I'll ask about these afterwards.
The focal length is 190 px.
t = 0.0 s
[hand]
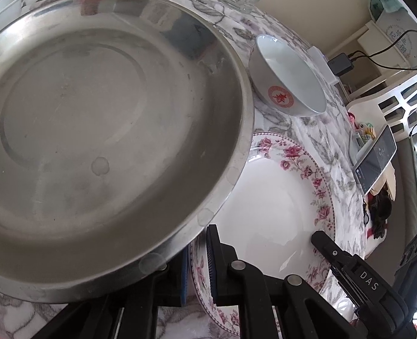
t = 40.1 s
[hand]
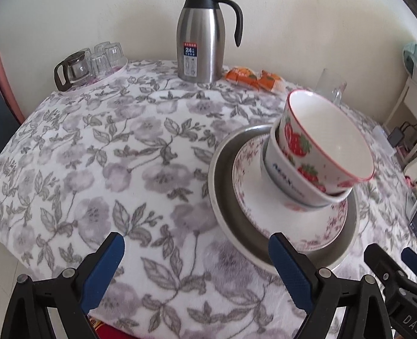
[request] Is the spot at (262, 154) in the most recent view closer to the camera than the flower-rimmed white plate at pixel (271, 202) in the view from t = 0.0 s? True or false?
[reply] false
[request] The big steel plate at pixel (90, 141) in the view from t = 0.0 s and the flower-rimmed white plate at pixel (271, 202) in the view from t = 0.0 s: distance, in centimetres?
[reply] 15.2
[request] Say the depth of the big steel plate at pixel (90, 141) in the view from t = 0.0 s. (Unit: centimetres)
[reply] 8.9
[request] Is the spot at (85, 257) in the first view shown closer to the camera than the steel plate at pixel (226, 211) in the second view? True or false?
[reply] true
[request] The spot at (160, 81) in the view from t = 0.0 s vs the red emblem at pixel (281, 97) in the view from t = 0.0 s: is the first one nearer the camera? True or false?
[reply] true
